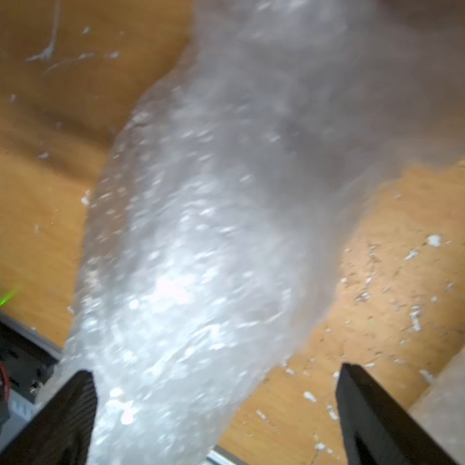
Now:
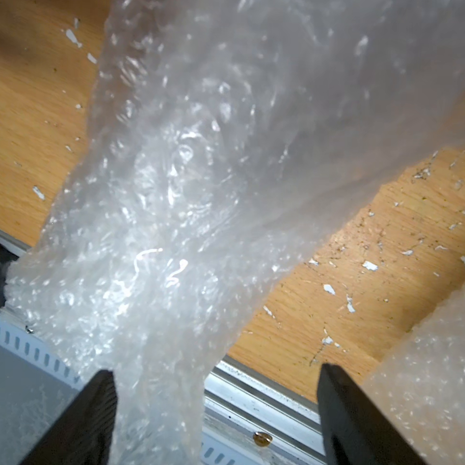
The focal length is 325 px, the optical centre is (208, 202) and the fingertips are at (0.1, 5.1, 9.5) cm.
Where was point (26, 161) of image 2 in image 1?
[61, 287]
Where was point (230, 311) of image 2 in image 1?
[192, 434]
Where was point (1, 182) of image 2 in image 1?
[45, 302]
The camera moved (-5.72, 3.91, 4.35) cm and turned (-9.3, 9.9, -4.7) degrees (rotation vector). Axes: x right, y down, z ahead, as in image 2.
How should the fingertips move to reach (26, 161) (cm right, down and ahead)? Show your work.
In image 1: (61, 287)
Lens distortion: small, but non-square pixels can throw off triangulation
Estimated depth ≈ 23.0 cm
Right of the camera ≈ -13.0 cm
Down from the camera ≈ -2.7 cm
From the fingertips = (right, down, depth) - fingertips = (-13.0, -2.7, 23.0) - (0.1, 5.1, 9.5) = (-13.1, -7.8, 13.5) cm
Is that point where the fingertips would close? no
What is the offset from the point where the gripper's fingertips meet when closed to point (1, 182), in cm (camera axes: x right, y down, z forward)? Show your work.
In image 1: (45, 302)
Lens distortion: small, but non-square pixels can throw off triangulation
Estimated depth ≈ 24.4 cm
Right of the camera = (x - centre x) × depth / focal length = (1 - 208) × 24.4 / 325 = -15.5 cm
Down from the camera = (y - centre y) × depth / focal length = (182 - 202) × 24.4 / 325 = -1.5 cm
From the fingertips = (right, down, depth) - fingertips = (-15.5, -1.5, 24.4) - (0.1, 5.1, 9.5) = (-15.6, -6.6, 14.9) cm
Is that point where the fingertips would close? no
